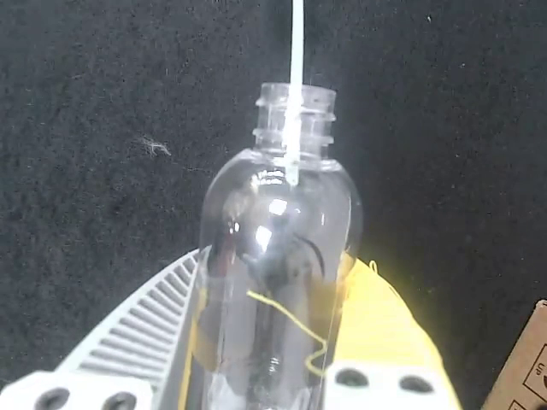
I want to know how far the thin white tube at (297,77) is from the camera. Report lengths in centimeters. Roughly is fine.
17cm

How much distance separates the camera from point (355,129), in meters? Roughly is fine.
0.18m

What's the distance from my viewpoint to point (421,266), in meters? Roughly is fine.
0.18m

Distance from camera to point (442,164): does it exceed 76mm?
yes

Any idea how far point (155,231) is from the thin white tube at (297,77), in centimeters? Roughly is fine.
9cm

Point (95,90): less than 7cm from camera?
no

